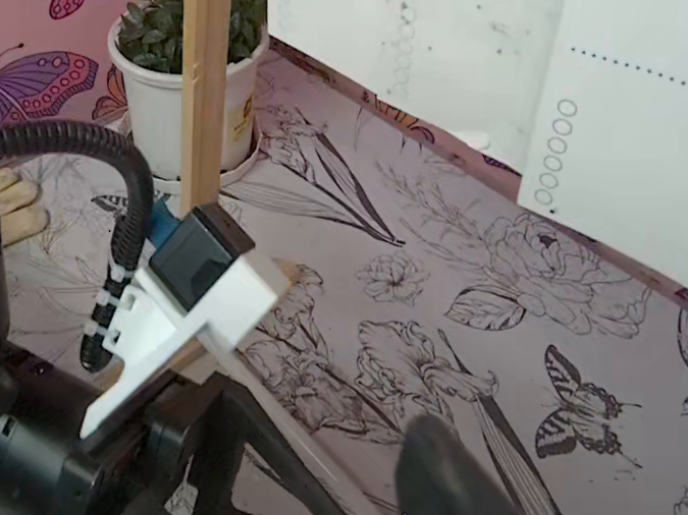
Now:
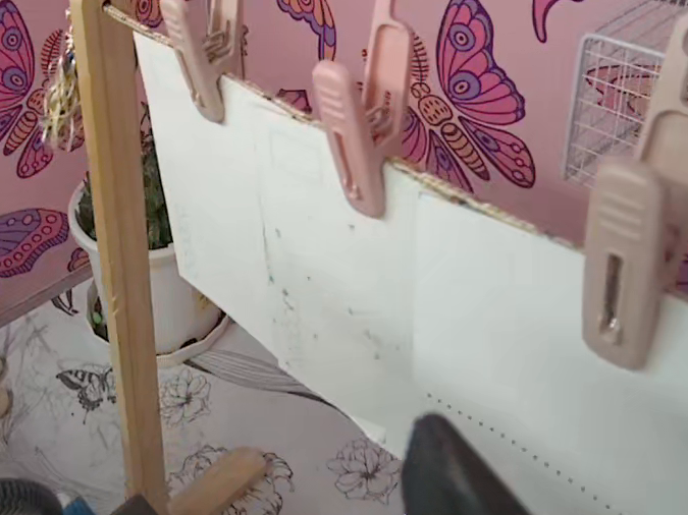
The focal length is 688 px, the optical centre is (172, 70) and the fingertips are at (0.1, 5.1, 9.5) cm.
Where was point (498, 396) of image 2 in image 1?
[649, 29]
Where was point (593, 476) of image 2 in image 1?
out of view
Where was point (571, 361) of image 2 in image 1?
out of view
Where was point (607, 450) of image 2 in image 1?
out of view
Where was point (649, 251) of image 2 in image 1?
out of view
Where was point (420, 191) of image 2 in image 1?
out of view
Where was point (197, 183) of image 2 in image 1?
out of view
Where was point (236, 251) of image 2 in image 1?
out of view
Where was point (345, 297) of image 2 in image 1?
out of view
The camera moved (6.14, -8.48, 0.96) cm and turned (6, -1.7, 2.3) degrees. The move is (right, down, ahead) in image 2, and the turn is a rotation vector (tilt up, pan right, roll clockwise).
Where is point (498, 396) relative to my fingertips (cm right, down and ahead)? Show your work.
Match in image 1: (649, 29)
Lens distortion: small, but non-square pixels can throw off triangulation
Depth ≈ 20.4 cm
Right of the camera ≈ 9.7 cm
Down from the camera ≈ 9.1 cm
From the fingertips = (right, down, depth) - fingertips = (9.7, 9.1, 20.4) - (0.1, 5.1, 9.5) = (9.6, 4.0, 10.9) cm
Is that point where the fingertips would close? no
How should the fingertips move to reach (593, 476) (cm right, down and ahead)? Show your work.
Match in image 1: out of view, so can't triangulate
Depth ≈ 18.5 cm
Right of the camera ≈ 11.4 cm
Down from the camera ≈ 10.2 cm
From the fingertips = (right, down, depth) - fingertips = (11.4, 10.2, 18.5) - (0.1, 5.1, 9.5) = (11.3, 5.1, 9.0) cm
Is that point where the fingertips would close? no
